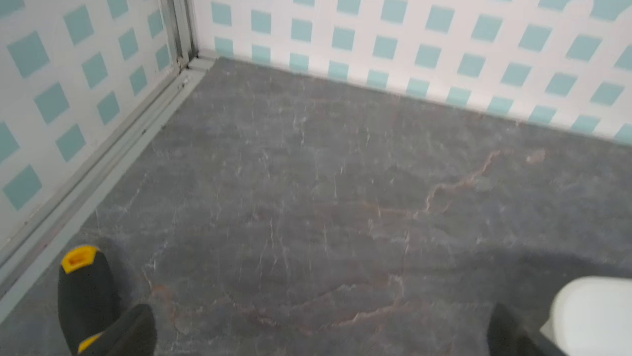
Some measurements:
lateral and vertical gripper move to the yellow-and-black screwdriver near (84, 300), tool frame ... 14 cm left; 9 cm down.
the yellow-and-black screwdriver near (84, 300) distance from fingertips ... 19 cm.
